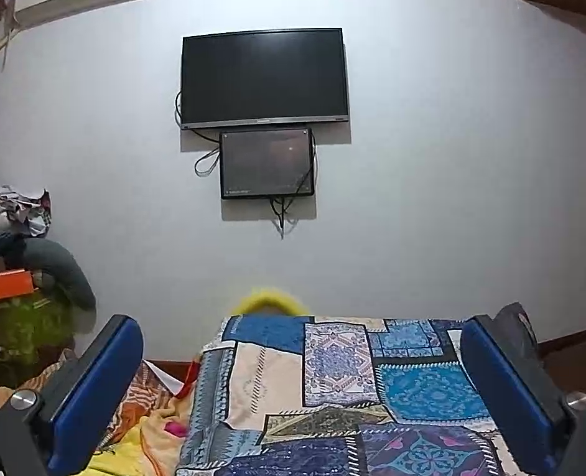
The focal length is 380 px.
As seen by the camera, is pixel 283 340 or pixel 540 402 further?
pixel 283 340

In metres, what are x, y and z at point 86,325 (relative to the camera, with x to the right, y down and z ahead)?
(-1.050, 0.458, 1.711)

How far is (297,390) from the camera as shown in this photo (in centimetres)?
81.2

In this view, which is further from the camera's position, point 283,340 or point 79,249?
point 79,249

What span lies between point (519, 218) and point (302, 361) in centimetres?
141.3

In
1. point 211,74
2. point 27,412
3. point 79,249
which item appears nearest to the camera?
point 27,412

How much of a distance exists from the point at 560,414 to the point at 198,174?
1685mm

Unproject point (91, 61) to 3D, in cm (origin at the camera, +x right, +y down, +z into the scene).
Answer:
(-102.5, -86.5, 158.6)

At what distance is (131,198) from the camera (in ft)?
5.430

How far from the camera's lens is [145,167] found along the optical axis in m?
1.642

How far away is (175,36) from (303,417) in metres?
1.681

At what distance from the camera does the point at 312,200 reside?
5.463ft

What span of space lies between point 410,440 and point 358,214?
1240 mm

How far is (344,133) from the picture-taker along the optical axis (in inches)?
64.33

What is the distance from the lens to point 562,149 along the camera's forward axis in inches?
64.95

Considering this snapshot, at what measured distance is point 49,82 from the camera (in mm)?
1591

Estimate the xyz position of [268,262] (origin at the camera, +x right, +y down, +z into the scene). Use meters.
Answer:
(-0.109, 0.108, 1.695)

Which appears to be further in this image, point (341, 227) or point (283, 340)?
point (341, 227)

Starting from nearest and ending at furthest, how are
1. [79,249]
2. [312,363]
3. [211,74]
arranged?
[312,363] < [211,74] < [79,249]

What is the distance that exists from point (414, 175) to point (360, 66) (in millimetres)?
558

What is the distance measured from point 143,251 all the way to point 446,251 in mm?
1415

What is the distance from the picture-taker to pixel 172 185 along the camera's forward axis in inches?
65.05

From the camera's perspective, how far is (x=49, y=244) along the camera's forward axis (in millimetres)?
1452
